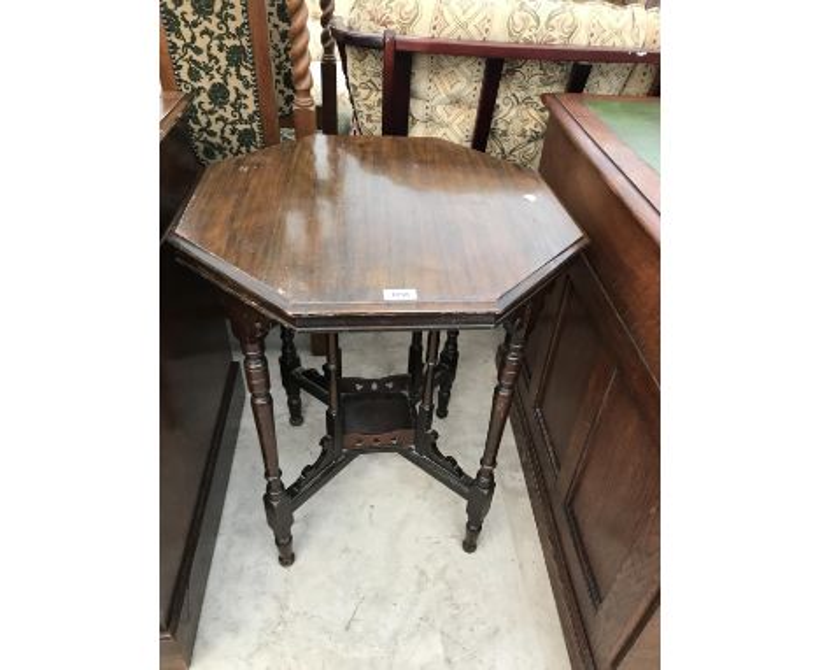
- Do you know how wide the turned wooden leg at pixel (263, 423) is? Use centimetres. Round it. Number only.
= 4
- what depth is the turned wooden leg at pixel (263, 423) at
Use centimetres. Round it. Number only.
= 152
